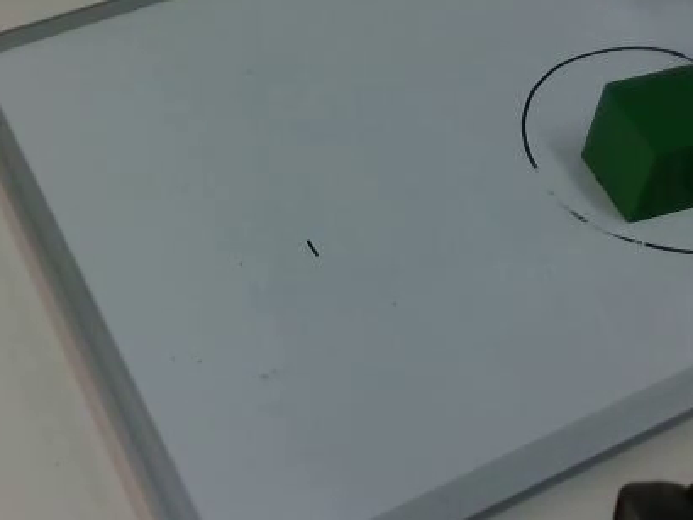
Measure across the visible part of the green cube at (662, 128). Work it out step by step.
Actual span ≈ 6.7 cm
Edge pixels: (650, 75), (681, 209)
Span in the image = √((681 - 650)² + (209 - 75)²) = 138 px
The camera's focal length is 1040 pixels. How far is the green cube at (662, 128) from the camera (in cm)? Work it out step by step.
Distance from the camera = focal length × actual span / span in the image = 1040 × 6.7 / 138 = 50.5 cm
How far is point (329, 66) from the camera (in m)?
0.598
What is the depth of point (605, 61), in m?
0.592
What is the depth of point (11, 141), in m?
0.566
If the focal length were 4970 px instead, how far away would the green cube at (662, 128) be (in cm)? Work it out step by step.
Distance from the camera = focal length × actual span / span in the image = 4970 × 6.7 / 138 = 241.3 cm
